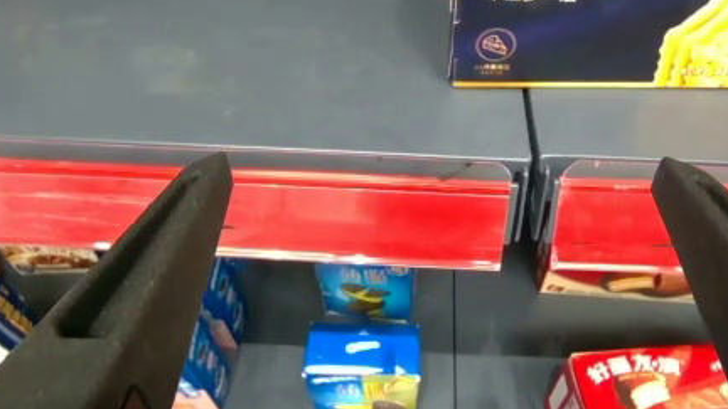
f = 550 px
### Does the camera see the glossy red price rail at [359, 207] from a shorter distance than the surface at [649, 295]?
yes

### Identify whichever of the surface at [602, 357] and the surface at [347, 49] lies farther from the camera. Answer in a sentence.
Looking at the surface at [602, 357] and the surface at [347, 49], the one further back is the surface at [602, 357].

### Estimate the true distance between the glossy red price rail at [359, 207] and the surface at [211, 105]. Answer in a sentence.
The surface at [211, 105] lies at a distance from the glossy red price rail at [359, 207] of about 82 mm.

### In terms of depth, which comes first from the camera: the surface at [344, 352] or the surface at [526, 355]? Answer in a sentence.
When the surface at [344, 352] and the surface at [526, 355] are compared by distance to the camera, the closer is the surface at [344, 352].

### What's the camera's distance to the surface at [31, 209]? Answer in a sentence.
The camera depth at the surface at [31, 209] is 243 mm.

